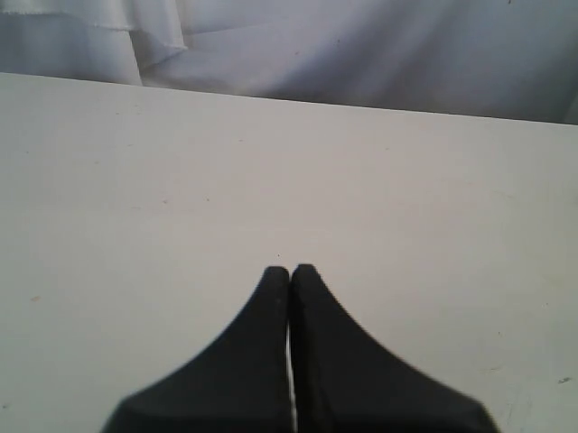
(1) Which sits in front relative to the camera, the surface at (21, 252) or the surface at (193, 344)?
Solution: It looks like the surface at (193, 344) is nearer.
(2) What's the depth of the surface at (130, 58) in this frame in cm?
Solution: 81.3 cm or so.
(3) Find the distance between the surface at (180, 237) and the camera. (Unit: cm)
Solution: It's 40.5 cm away.
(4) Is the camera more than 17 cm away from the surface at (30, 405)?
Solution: yep
